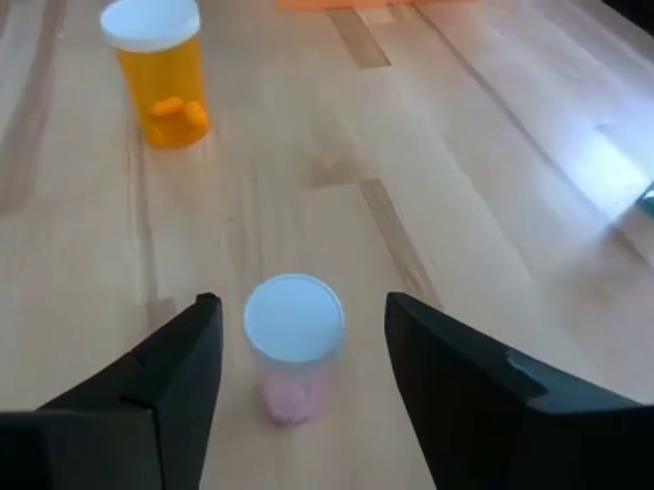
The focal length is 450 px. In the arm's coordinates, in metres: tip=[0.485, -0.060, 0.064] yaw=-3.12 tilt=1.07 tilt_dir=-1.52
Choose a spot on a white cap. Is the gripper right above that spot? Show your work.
White cap: pixel (296, 320)
Where the gripper would land: (314, 321)
Offset right in the image ≈ -0.004 m
Offset up in the image ≈ 0.000 m
Image right, in the arm's axes = (cos(yaw), sin(yaw)) = (cos(-3.12), sin(-3.12)) = (-1.000, -0.022)
Image up, in the arm's axes = (-sin(yaw), cos(yaw)) = (0.022, -1.000)
Move = offset right × image right + offset up × image up = -0.004 × (-1.000, -0.022) + 0.000 × (0.022, -1.000) = (0.004, 0.000) m
New position = tip + move = (0.485, -0.060) + (0.004, 0.000) = (0.489, -0.060) m
Length of the move = √(0.004² + 0.000²) = 0.004 m
Lined up (within 0.02 m)? 0.004 < 0.02, so yes
